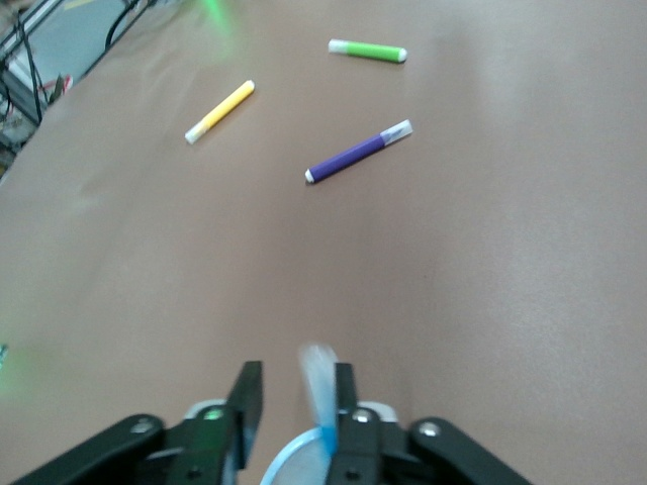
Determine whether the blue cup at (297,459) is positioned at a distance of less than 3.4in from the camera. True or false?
false

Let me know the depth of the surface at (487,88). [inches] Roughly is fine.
18

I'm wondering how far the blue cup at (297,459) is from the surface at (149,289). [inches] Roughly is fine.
12

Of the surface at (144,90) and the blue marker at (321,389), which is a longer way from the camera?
surface at (144,90)

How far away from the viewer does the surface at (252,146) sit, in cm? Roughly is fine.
52

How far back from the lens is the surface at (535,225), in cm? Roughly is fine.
34

